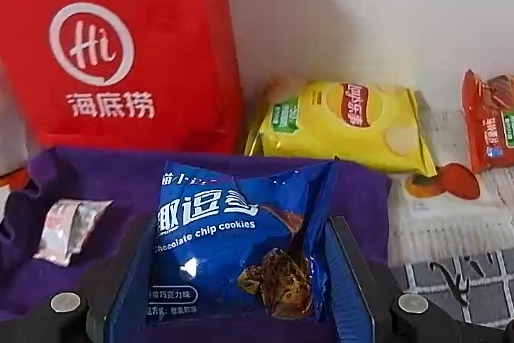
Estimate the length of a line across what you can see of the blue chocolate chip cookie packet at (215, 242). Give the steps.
Real size ~ 4.6 cm
Edge pixels: (155, 243), (319, 242)
Size in pixels = sqrt((319 - 155)**2 + (243 - 242)**2) = 164 px
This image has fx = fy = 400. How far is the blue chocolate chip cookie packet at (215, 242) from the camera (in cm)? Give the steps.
Depth = focal length * real size / size in pixels = 400 * 4.6 / 164 = 11.2 cm
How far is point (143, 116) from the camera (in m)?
0.377
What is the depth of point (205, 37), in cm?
31.4
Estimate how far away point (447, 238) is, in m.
0.310
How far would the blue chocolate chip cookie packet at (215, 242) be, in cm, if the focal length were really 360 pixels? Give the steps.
Depth = focal length * real size / size in pixels = 360 * 4.6 / 164 = 10.1 cm
